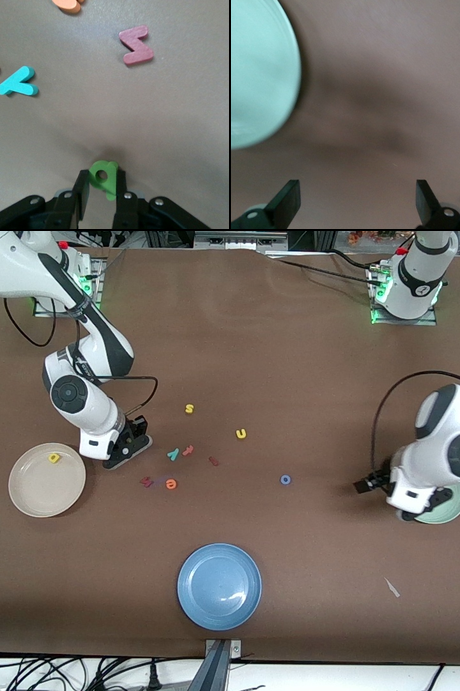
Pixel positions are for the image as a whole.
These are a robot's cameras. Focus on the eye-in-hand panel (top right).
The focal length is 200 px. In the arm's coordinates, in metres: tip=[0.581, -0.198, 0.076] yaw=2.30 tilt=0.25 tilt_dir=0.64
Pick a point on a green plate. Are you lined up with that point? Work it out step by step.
Green plate: at (247, 67)
Spot straight below the gripper: (363, 137)
Error right in the picture ≈ -0.125 m
Error up in the picture ≈ 0.088 m
Picture right, in the arm's axes = (cos(yaw), sin(yaw)) = (cos(2.30), sin(2.30)) = (-0.666, 0.746)
Picture up, in the arm's axes = (-sin(yaw), cos(yaw)) = (-0.746, -0.666)
Move = error right · picture right + error up · picture up = -0.125 · (-0.666, 0.746) + 0.088 · (-0.746, -0.666) = (0.018, -0.152) m
Goal = tip + move = (0.581, -0.198) + (0.018, -0.152) = (0.599, -0.350) m
Distance to move = √(0.018² + (-0.152)²) = 0.153 m
Lined up (within 0.02 m)? 0.153 ≥ 0.02, so no
